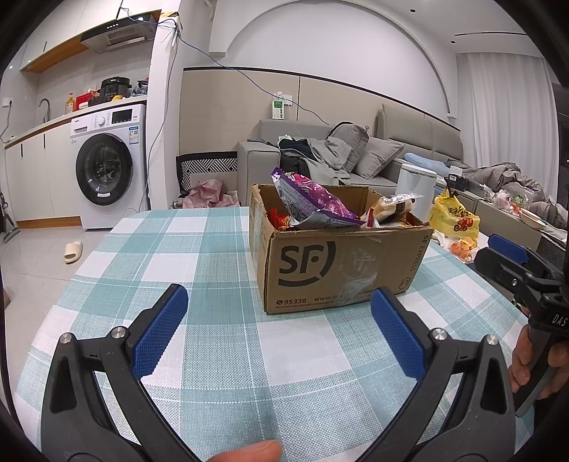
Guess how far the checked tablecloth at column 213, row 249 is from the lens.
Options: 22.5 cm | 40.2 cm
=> 40.2 cm
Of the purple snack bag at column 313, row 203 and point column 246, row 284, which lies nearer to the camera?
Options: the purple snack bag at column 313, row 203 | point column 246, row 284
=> the purple snack bag at column 313, row 203
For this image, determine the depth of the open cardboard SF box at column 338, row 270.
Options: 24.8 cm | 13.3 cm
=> 24.8 cm
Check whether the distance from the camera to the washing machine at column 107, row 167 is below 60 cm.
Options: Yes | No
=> No
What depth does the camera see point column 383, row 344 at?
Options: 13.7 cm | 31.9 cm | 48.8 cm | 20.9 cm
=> 20.9 cm
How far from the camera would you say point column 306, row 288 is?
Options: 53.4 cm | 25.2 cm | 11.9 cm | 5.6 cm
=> 25.2 cm
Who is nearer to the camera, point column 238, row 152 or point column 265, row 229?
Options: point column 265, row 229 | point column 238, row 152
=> point column 265, row 229
